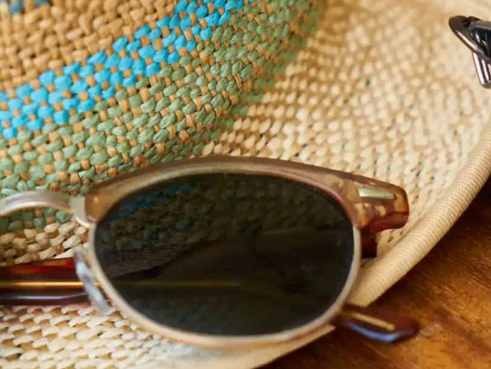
The true length of the sunglass lens at (x=227, y=253), not its pixel size, is 5cm.
The actual distance between the sunglass nose bridge at (x=32, y=203) and the sunglass lens at (x=227, y=253) is close to 4cm.
